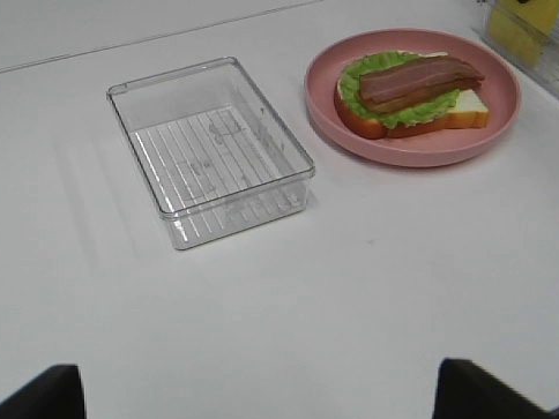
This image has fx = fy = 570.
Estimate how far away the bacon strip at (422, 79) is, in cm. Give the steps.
Physical size ≈ 12.1 cm
Opposite edges: (361, 97), (472, 66)
Size in the image = √((472 - 361)² + (97 - 66)²) = 115 px
Depth = focal length × physical size / size in the image = 570 × 12.1 / 115 = 60.0 cm
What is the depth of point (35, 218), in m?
0.50
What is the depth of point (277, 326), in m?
0.42
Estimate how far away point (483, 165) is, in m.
0.53
